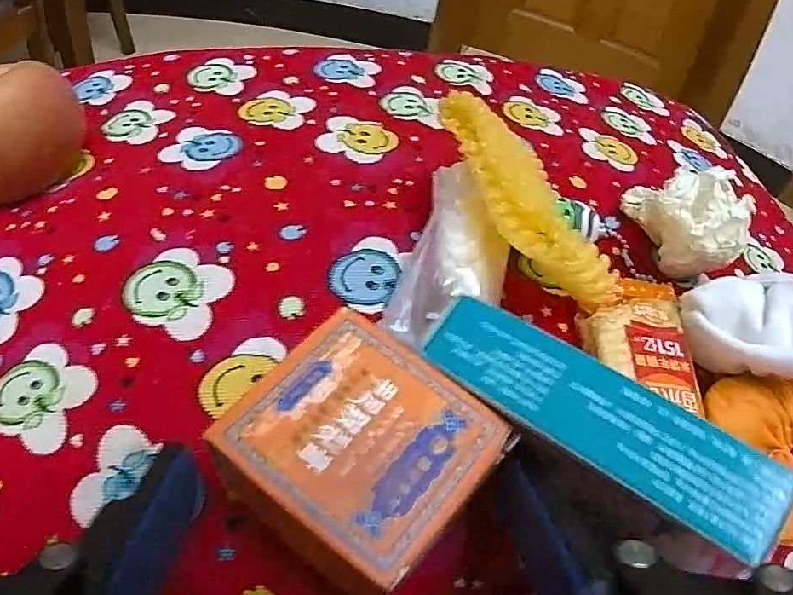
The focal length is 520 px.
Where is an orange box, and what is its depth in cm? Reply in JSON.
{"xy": [359, 459], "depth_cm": 9.7}
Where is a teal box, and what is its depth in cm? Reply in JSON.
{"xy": [606, 424], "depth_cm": 9.5}
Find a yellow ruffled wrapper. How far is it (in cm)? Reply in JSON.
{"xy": [520, 211], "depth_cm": 14.3}
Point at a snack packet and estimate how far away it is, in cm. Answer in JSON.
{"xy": [644, 339], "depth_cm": 15.1}
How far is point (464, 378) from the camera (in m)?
0.111
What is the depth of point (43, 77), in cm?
18.3
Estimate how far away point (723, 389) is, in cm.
14.1
